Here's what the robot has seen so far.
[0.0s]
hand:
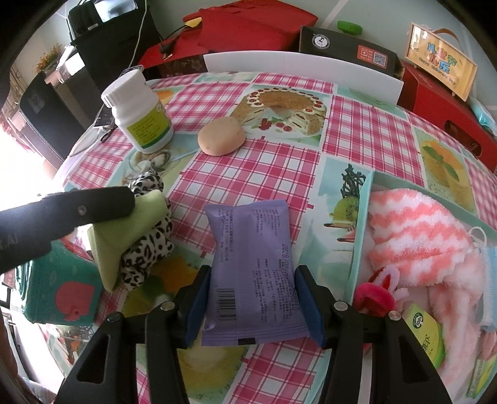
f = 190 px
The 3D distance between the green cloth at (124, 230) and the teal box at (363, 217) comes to 6 inches.
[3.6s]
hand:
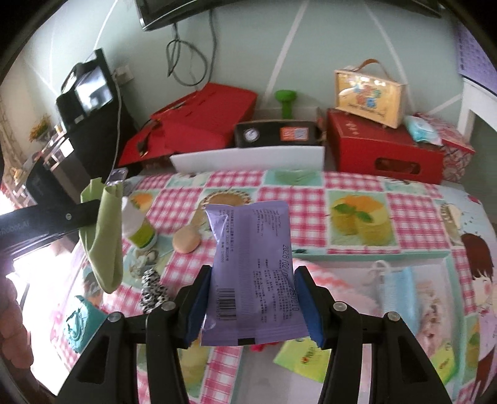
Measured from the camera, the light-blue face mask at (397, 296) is 6 inches away.
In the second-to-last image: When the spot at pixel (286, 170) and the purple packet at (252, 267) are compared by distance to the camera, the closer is the purple packet at (252, 267).
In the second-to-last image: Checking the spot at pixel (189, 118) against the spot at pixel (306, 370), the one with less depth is the spot at pixel (306, 370).
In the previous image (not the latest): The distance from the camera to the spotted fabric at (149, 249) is 4 inches.
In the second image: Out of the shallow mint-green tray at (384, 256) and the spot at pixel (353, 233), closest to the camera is the shallow mint-green tray at (384, 256).
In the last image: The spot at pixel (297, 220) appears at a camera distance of 11 inches.
